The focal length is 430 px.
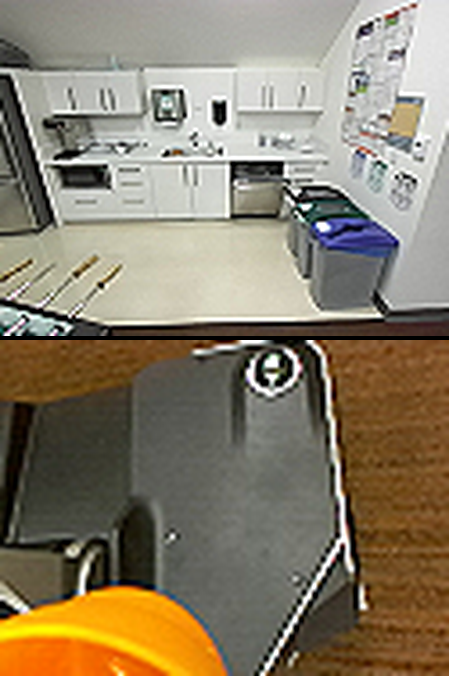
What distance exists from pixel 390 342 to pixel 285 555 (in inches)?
13.88

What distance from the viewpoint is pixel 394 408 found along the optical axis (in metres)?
0.588

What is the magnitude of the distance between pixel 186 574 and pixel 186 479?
10.7 centimetres

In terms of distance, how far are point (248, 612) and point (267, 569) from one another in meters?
0.046

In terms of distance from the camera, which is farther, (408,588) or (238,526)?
(408,588)

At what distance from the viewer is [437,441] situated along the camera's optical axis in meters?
0.588

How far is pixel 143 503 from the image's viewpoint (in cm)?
47.9

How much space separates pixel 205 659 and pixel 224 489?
348 millimetres

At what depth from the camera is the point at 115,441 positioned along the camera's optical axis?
1.846ft

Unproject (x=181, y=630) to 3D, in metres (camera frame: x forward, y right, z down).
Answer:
(0.135, -0.014, 0.040)

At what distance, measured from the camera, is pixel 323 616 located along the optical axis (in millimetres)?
461

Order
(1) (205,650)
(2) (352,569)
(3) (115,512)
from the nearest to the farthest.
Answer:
(1) (205,650) → (2) (352,569) → (3) (115,512)

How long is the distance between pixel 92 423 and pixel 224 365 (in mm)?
206

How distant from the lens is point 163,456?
494 mm

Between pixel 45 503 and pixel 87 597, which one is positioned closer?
pixel 87 597

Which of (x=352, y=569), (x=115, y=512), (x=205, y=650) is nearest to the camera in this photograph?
(x=205, y=650)

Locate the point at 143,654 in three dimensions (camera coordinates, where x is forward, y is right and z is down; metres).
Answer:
(0.101, -0.019, 0.036)

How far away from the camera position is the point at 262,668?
0.402 m

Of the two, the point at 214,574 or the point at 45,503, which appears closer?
the point at 214,574

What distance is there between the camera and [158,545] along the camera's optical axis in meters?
0.459

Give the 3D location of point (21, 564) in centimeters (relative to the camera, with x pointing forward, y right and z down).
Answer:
(33.1, -16.8, 4.7)

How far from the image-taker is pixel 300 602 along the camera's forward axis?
0.417 meters

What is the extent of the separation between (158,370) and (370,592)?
1.230 ft
